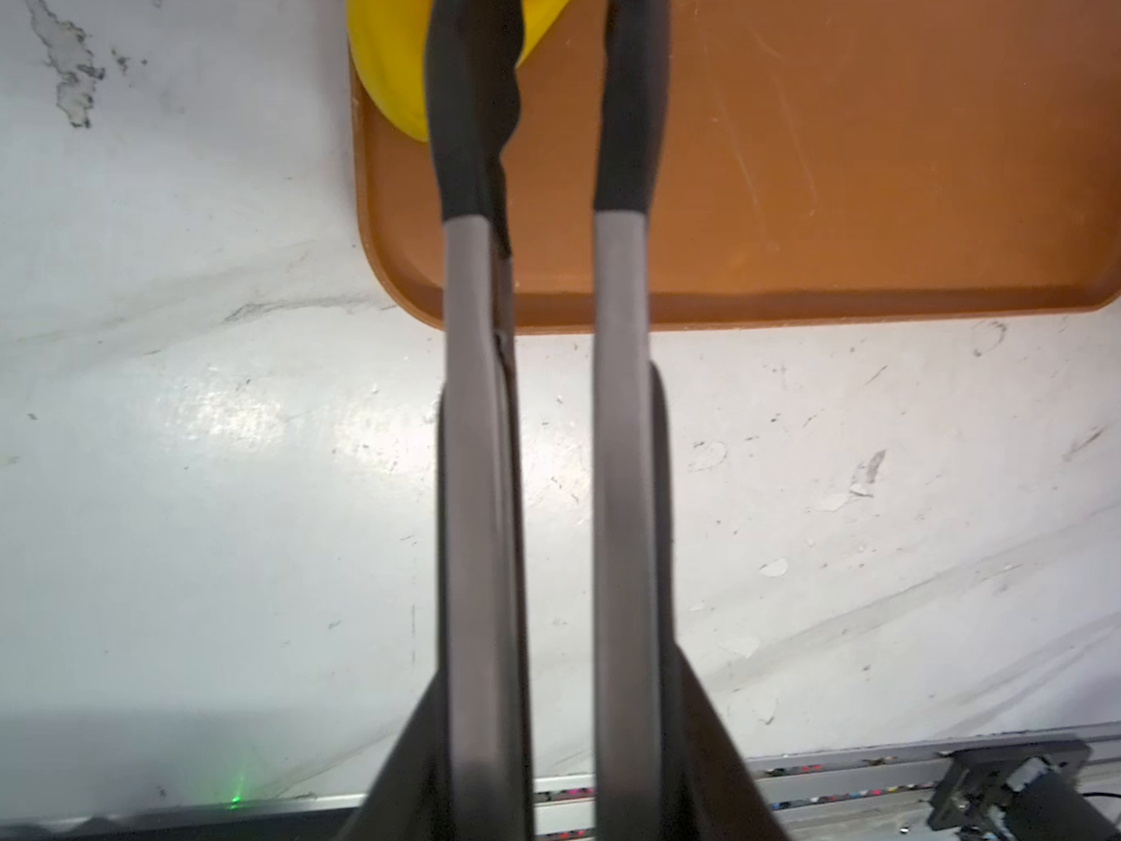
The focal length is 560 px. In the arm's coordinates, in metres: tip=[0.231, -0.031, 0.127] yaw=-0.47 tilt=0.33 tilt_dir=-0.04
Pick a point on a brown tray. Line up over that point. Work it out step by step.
Brown tray: at (953, 46)
Spot straight below the gripper: (461, 402)
Gap right in the picture ~ 0.196 m
Gap up in the picture ~ 0.115 m
Picture right, in the arm's axes = (cos(yaw), sin(yaw)) = (cos(-0.47), sin(-0.47)) = (0.892, -0.453)
Picture up, in the arm's axes = (-sin(yaw), cos(yaw)) = (0.453, 0.892)
Move = gap right * picture right + gap up * picture up = 0.196 * (0.892, -0.453) + 0.115 * (0.453, 0.892) = (0.227, 0.014) m
Goal = tip + move = (0.231, -0.031) + (0.227, 0.014) = (0.458, -0.017) m
Length of the move = sqrt(0.227**2 + 0.014**2) = 0.227 m
Lined up to begin with (within 0.02 m)? 0.227 >= 0.02, so no
